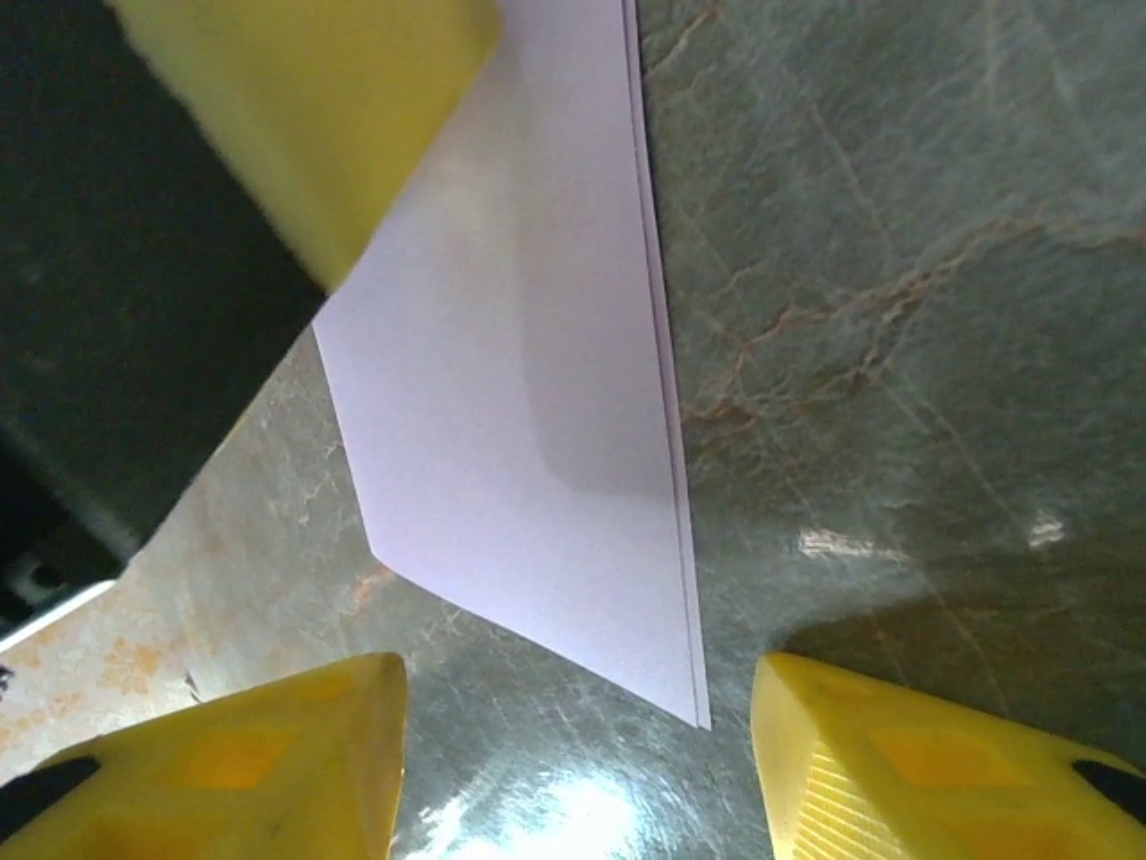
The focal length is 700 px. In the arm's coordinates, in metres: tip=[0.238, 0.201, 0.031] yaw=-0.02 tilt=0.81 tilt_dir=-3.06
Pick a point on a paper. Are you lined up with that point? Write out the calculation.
Paper: pixel (495, 344)
Where the gripper would land, going straight down: (664, 623)
Gap right in the image ≈ -0.036 m
Gap up in the image ≈ 0.034 m
Image right, in the arm's axes = (cos(yaw), sin(yaw)) = (cos(-0.02), sin(-0.02)) = (1.000, -0.020)
Image up, in the arm's axes = (-sin(yaw), cos(yaw)) = (0.020, 1.000)
Move = gap right × image right + gap up × image up = -0.036 × (1.000, -0.020) + 0.034 × (0.020, 1.000) = (-0.035, 0.035) m
Goal = tip + move = (0.238, 0.201) + (-0.035, 0.035) = (0.203, 0.236) m
Distance to move = √((-0.035)² + 0.035²) = 0.049 m
Lined up (within 0.02 m)? 0.049 ≥ 0.02, so no
